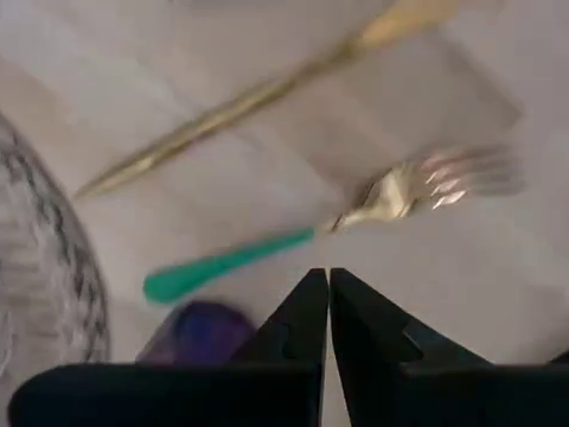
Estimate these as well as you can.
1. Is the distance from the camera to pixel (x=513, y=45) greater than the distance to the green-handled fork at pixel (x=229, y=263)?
No.
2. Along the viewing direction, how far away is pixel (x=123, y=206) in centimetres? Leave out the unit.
20.9
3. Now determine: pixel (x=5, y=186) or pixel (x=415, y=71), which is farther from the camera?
pixel (x=5, y=186)
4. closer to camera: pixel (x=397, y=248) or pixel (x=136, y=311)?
pixel (x=397, y=248)
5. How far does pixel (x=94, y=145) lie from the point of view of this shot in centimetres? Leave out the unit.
19.6
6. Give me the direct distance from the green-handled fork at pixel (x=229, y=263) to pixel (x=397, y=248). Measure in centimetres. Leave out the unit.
9.2
